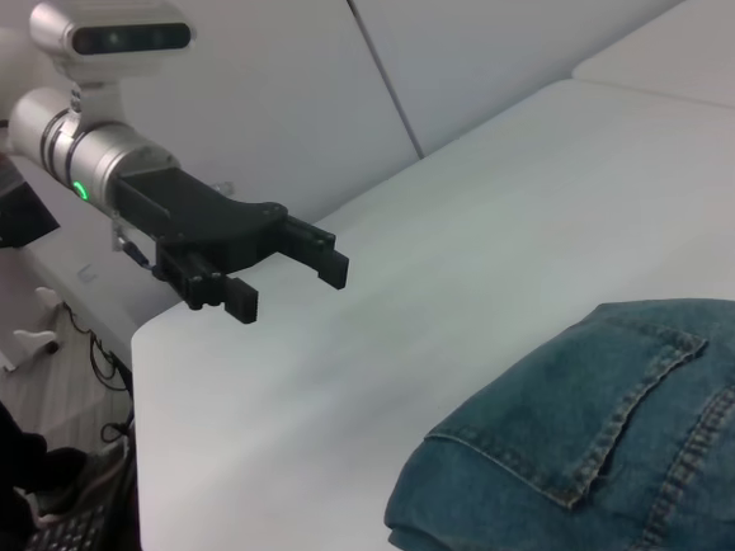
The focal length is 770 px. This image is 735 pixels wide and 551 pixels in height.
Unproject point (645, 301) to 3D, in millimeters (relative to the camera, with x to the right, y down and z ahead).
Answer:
(180, 17, 495)

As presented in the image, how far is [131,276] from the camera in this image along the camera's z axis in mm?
936

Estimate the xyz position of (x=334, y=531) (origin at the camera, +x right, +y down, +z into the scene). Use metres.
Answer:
(-0.020, 0.160, 0.481)

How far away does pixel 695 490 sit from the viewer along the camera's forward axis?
369 mm

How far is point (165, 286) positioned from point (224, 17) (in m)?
0.327

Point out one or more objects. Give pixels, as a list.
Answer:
- shorts [609,458]

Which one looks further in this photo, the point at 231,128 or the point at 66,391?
the point at 66,391

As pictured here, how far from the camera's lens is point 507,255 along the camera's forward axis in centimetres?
66.7

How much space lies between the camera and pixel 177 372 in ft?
2.560

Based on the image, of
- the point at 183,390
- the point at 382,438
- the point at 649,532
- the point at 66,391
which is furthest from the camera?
the point at 66,391

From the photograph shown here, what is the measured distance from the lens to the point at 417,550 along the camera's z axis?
0.424m

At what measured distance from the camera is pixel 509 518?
40.2cm

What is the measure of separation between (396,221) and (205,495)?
378 millimetres

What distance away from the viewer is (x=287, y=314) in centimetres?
77.6

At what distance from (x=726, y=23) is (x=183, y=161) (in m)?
0.633

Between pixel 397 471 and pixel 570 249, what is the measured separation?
0.801 ft

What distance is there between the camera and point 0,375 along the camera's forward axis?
3532 millimetres

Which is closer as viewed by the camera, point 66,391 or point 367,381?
point 367,381
